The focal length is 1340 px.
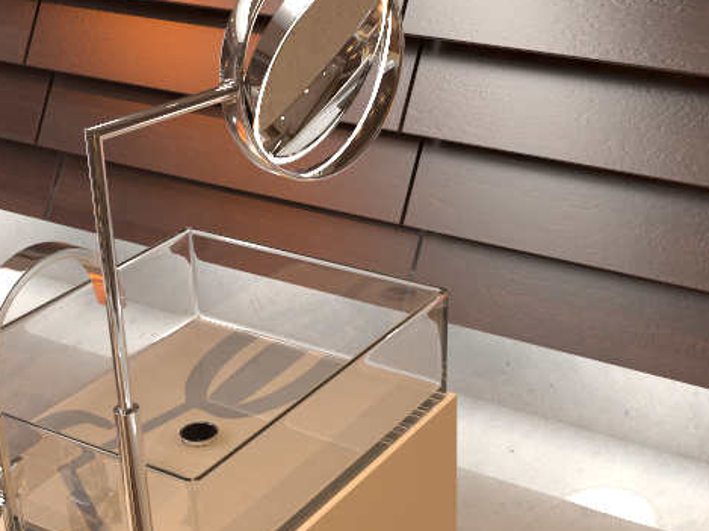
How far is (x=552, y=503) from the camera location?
2409 millimetres

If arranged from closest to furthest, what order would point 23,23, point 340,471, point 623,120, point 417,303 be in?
point 340,471, point 417,303, point 623,120, point 23,23

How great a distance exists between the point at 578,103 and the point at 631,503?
0.76m

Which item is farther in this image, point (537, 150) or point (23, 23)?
point (23, 23)

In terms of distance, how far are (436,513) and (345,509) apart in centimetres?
20

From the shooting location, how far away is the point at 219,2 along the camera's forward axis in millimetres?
2662

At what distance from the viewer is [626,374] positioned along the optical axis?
2665mm

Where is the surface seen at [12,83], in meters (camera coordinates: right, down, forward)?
(-0.80, -0.42, 3.16)

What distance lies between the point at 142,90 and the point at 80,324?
1647 millimetres

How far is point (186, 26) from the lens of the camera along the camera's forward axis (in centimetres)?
282

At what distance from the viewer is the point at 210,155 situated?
2.86m

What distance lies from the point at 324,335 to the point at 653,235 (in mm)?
1065

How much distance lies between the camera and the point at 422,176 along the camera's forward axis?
2.60 meters

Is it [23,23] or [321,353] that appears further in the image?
[23,23]

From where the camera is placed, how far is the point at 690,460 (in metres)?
2.65

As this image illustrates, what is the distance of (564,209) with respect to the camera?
8.03ft

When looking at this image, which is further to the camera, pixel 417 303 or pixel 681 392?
pixel 681 392

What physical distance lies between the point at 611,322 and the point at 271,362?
45.6 inches

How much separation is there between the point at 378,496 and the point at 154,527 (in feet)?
0.93

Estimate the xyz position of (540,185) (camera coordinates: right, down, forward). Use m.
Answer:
(0.34, -0.15, 2.48)

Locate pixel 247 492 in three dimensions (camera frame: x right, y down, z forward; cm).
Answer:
(-9, 19, 111)

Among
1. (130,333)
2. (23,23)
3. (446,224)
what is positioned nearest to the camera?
(130,333)

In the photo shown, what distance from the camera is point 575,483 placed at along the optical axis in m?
2.59
